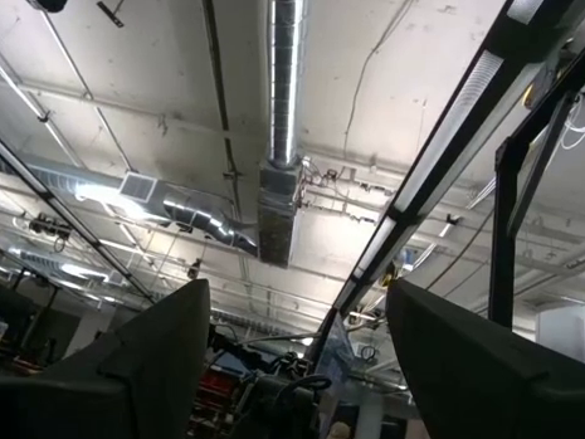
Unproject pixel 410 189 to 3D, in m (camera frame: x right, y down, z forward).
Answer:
(0.561, -0.144, 2.000)

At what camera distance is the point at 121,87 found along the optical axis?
2801 millimetres

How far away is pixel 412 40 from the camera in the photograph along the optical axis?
80.49 inches

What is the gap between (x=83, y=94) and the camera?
9.617 feet

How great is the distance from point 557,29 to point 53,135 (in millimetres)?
3666

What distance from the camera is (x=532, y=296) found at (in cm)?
380.7

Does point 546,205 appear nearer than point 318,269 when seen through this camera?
Yes

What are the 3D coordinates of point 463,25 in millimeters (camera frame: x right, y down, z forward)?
(778, -886, 1925)

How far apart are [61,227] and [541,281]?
517.0 centimetres

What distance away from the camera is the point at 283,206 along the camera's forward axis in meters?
3.503

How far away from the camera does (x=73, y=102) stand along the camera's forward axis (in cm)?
303.9

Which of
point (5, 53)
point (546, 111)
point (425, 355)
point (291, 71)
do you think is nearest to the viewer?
point (425, 355)

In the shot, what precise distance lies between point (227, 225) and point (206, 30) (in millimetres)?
2233

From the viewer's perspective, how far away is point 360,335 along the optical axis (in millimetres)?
5438

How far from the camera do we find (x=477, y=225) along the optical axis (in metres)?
3.200

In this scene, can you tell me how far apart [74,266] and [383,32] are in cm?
484.1

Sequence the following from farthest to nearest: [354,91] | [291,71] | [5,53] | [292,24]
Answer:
[5,53] > [354,91] > [291,71] > [292,24]

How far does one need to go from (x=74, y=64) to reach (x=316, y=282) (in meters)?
3.389

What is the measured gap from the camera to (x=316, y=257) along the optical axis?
14.368 feet

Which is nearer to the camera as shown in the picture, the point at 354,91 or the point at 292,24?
the point at 292,24

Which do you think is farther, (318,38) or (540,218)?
(540,218)

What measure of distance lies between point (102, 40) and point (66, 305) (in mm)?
3798

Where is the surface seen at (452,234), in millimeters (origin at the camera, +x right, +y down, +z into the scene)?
(1274, 123, 3364)
